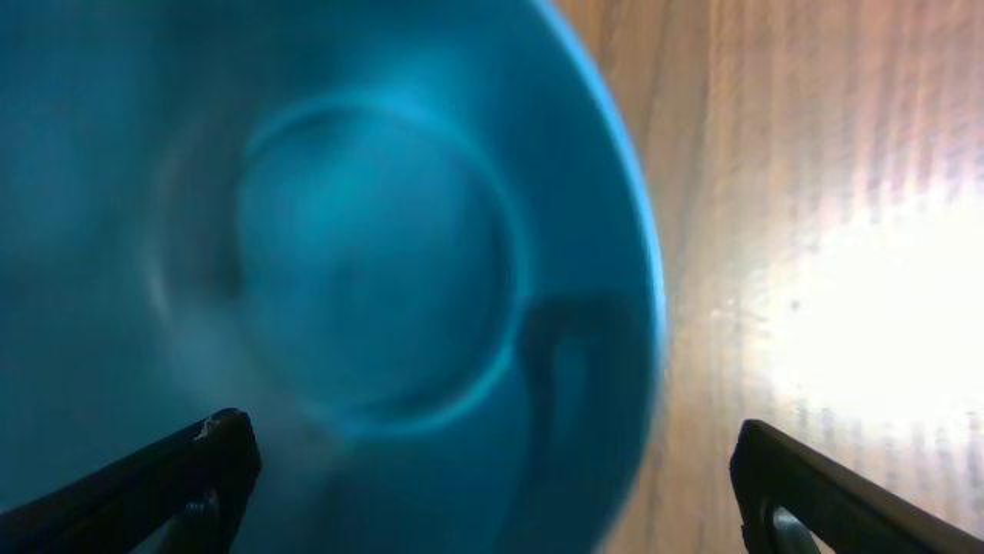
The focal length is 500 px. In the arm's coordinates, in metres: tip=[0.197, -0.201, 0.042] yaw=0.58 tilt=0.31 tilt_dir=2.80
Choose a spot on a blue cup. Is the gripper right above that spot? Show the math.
Blue cup: at (329, 233)
Going straight down, the gripper lands at: (521, 365)
Gap right in the image ≈ -0.060 m
Gap up in the image ≈ 0.037 m
Image right, in the arm's axes = (cos(yaw), sin(yaw)) = (cos(0.58), sin(0.58)) = (0.836, 0.548)
Image up, in the arm's axes = (-sin(yaw), cos(yaw)) = (-0.548, 0.836)
Move = gap right × image right + gap up × image up = -0.060 × (0.836, 0.548) + 0.037 × (-0.548, 0.836) = (-0.070, -0.002) m
Goal = tip + move = (0.197, -0.201) + (-0.070, -0.002) = (0.127, -0.203) m
Distance to move = √((-0.070)² + (-0.002)²) = 0.070 m
Lined up (within 0.02 m)? 0.070 ≥ 0.02, so no
